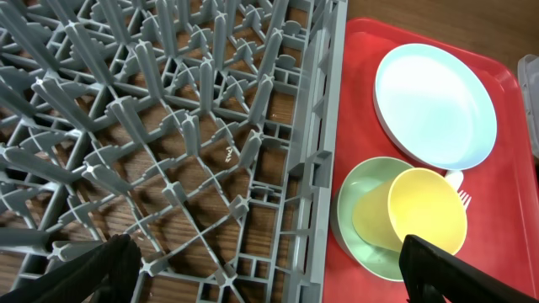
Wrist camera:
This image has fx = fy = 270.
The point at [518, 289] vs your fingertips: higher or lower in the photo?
lower
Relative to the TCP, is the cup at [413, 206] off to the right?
yes
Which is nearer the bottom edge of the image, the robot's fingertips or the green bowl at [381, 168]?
the robot's fingertips
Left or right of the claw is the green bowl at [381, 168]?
right
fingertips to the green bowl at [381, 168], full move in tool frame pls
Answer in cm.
12.1 cm right, 7.5 cm down and 18.9 cm forward
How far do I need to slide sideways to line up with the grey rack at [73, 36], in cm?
15.5 cm left
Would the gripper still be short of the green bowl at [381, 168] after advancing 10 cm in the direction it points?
yes
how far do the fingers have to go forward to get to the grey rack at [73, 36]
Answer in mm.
161 mm
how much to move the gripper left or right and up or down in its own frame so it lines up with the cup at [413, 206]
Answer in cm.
14.4 cm right and 9.7 cm down
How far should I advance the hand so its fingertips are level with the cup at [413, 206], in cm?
15.1 cm
